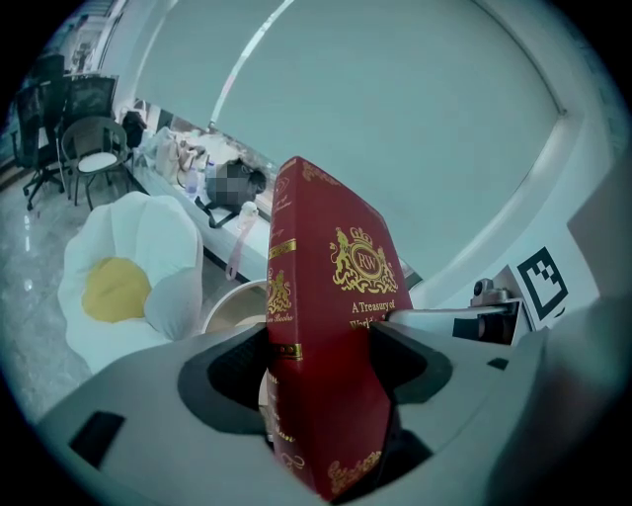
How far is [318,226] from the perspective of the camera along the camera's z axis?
0.097m

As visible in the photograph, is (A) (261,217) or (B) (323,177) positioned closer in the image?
(B) (323,177)

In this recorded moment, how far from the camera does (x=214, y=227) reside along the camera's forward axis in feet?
2.364

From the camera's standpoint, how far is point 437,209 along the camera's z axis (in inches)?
25.77

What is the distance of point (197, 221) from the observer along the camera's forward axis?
0.779 m

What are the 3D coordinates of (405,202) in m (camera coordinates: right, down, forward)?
(0.446, -0.252, 0.683)

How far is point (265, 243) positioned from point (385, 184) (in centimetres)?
74.1

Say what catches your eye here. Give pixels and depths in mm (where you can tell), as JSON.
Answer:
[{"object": "sofa", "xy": [119, 278]}, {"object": "book", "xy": [331, 296], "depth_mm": 83}]

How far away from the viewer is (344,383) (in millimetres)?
65

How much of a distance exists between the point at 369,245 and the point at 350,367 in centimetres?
9.3

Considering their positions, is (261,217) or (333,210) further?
(261,217)

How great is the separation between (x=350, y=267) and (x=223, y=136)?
1537 millimetres

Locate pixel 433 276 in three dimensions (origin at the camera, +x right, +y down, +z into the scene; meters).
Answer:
(0.779, 0.171, 0.863)

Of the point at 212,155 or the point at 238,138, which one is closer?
the point at 238,138

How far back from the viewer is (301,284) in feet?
0.245

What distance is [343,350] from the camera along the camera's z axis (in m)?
0.073

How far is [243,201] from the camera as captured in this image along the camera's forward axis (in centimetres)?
82.0

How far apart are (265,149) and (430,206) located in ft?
3.038
